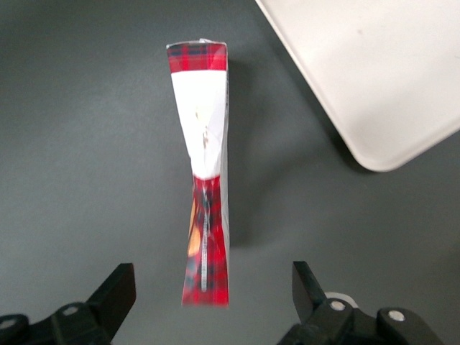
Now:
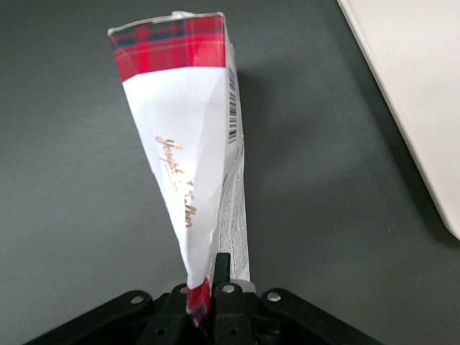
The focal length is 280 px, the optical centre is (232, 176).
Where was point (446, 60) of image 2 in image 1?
[339, 37]
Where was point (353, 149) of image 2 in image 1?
[282, 107]
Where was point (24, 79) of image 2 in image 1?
[39, 80]
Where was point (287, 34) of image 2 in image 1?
[225, 28]
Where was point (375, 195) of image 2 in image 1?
[302, 139]
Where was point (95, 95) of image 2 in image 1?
[93, 87]
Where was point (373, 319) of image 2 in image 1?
[311, 230]
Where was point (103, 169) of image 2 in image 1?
[105, 141]
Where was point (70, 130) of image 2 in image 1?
[78, 114]
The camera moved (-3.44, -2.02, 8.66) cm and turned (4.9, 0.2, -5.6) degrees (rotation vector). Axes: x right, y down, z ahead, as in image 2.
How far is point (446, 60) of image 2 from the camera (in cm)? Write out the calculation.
In image 1: (339, 37)
Lens distortion: small
Corrected for the turn = (339, 37) rotated by (-4.9, -0.2, 5.6) degrees = (346, 76)
Shift in x = 346 - 446 = -100 px
Pixels from centre = 346 - 232 = 114 px
Depth = (focal length × move right - pixels from centre × move ahead) / shift = (280 × (-3.44) - 114 × 8.66) / (-100) = (-963.2 - 987.24) / (-100) = -1950.44 / (-100) = 19.5 cm
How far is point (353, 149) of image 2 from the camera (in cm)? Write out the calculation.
In image 1: (282, 107)
Lens distortion: small
Corrected for the turn = (282, 107) rotated by (-4.9, -0.2, 5.6) degrees = (285, 137)
Shift in x = 285 - 353 = -68 px
Pixels from centre = 285 - 232 = 53 px
Depth = (focal length × move right - pixels from centre × move ahead) / shift = (280 × (-3.44) - 53 × 8.66) / (-68) = (-963.2 - 458.98) / (-68) = -1422.18 / (-68) = 20.9 cm
